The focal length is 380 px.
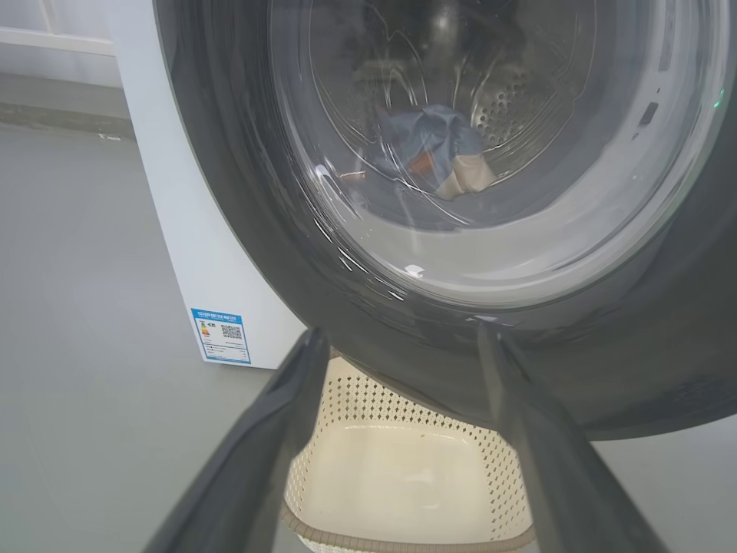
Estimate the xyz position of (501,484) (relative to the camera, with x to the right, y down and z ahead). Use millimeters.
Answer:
(163, 256, 445)

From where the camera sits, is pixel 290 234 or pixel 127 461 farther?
pixel 127 461

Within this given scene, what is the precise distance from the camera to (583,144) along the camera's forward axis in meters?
0.342

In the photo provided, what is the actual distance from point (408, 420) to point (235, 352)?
26.2 centimetres

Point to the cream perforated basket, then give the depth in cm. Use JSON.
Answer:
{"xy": [400, 484], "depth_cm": 47.9}

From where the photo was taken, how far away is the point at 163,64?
302 mm

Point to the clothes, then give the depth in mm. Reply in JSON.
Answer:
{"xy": [434, 150], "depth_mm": 417}

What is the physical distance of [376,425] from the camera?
53.5cm

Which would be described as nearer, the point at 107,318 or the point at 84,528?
the point at 84,528

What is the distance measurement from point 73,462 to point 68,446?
25mm

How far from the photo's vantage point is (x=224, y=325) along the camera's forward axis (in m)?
0.517

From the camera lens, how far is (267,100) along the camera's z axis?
319mm

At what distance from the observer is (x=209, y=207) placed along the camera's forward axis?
1.295ft

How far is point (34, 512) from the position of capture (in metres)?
0.431

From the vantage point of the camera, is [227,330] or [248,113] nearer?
[248,113]

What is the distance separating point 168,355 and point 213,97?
1.416 ft

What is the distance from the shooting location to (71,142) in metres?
1.003

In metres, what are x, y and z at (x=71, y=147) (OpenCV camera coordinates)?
(-0.736, -0.320, 0.980)

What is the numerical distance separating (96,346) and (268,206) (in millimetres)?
436
